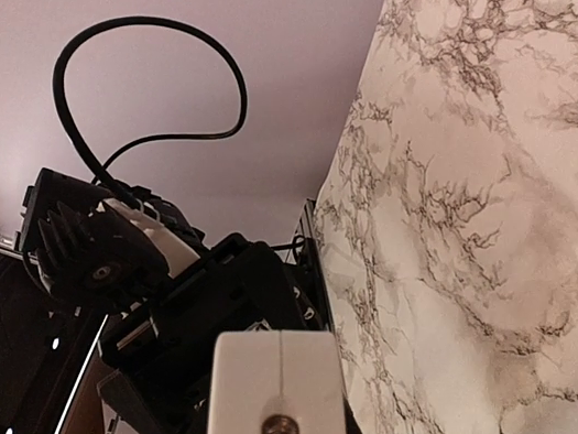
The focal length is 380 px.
Say which is nearer to the lens: the surface at (x=451, y=256) or the surface at (x=264, y=98). -> Looks like the surface at (x=451, y=256).
From where the camera sits, does the surface at (x=323, y=296) lie nearer than the surface at (x=276, y=90)? Return a boolean. -> True
Tell me how far it is between the surface at (x=451, y=256) and the surface at (x=516, y=319). In centimetres, please. -> Somewhere around 8.1 cm.
Tell me which of the surface at (x=30, y=425) and the surface at (x=531, y=147) sits nearer to the lens. -> Looks like the surface at (x=531, y=147).
For the log: distance between the surface at (x=323, y=296) and the surface at (x=276, y=90), in centimetres? -> Best guess: 34.5 cm.
Depth to the surface at (x=516, y=319), please. In centimetres, please. -> That's 17.4 cm.
